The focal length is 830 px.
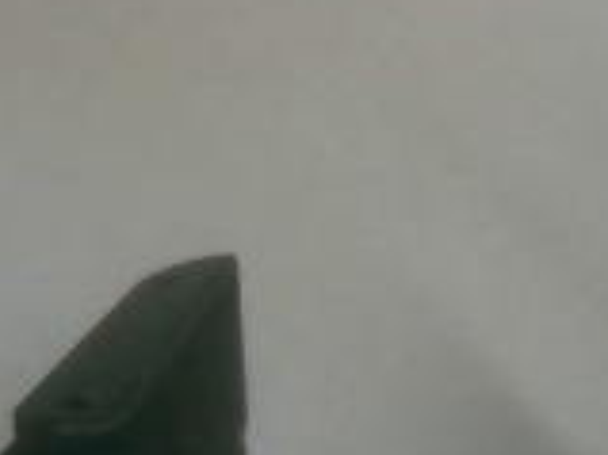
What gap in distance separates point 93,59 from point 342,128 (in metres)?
0.071

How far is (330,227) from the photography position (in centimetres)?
18.5

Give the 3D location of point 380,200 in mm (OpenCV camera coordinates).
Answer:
(18, -6, 186)

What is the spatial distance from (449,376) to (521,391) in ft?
0.048

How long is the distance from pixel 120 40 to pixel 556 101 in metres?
0.114

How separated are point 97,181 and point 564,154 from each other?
0.109 meters

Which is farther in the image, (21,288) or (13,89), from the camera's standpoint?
(13,89)

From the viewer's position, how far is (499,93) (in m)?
0.196

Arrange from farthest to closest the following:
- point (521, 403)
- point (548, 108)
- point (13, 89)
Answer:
point (13, 89) > point (548, 108) > point (521, 403)

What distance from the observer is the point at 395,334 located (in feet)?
0.553

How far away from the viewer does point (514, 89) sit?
7.69 inches

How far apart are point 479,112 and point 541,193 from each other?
2.7 cm

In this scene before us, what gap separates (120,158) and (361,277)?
6.8 centimetres

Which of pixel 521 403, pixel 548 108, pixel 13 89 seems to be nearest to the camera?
pixel 521 403

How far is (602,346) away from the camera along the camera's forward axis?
158 millimetres

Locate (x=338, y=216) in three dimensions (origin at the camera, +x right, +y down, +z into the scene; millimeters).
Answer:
(8, -2, 186)

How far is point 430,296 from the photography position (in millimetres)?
171

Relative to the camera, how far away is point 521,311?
0.165 metres

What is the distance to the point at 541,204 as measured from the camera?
17.8cm

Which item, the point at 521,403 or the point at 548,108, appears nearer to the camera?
the point at 521,403

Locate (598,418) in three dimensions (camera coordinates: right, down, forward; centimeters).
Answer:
(5.6, 3.6, 15.1)

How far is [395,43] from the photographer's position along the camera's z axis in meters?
0.210
